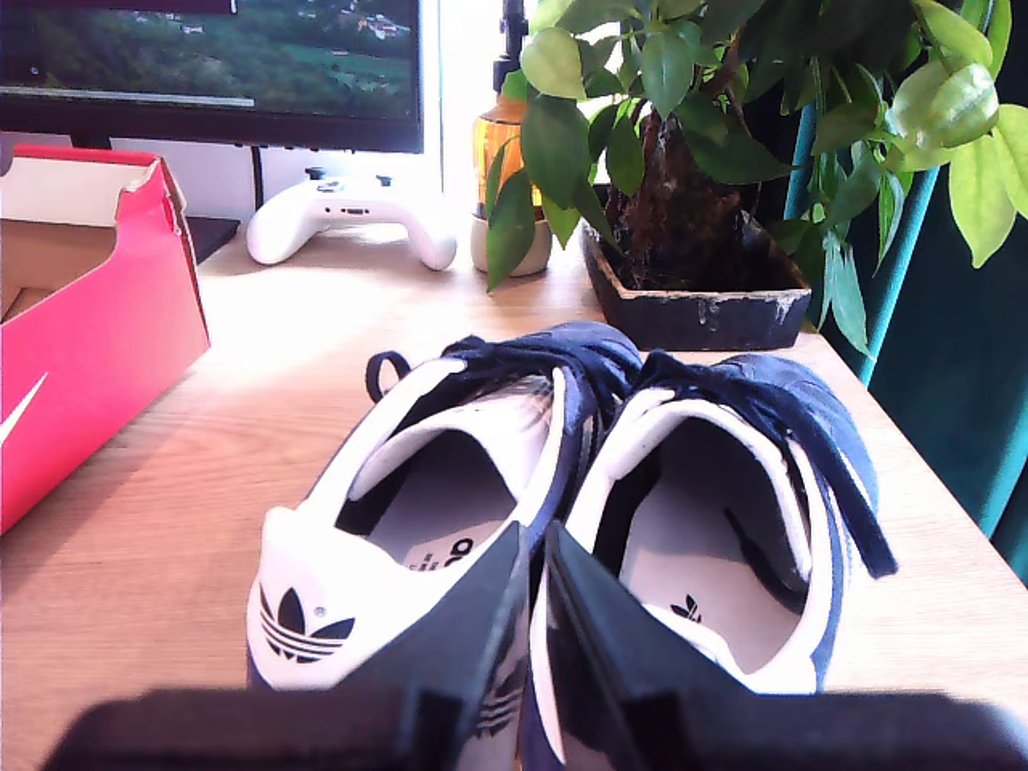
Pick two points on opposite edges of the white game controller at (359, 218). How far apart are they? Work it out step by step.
True span: about 14.6 cm
Endpoints: (255, 215), (449, 221)
Span in the image = sqrt((449 - 255)^2 + (221 - 215)^2) = 194 px
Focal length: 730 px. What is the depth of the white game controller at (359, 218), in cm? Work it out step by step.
Distance = focal length * true span / span in the image = 730 * 14.6 / 194 = 54.9 cm
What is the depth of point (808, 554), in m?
0.211
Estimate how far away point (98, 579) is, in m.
0.289
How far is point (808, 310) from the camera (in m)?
0.485
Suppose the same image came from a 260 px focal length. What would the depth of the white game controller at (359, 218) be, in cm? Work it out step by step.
Distance = focal length * true span / span in the image = 260 * 14.6 / 194 = 19.6 cm
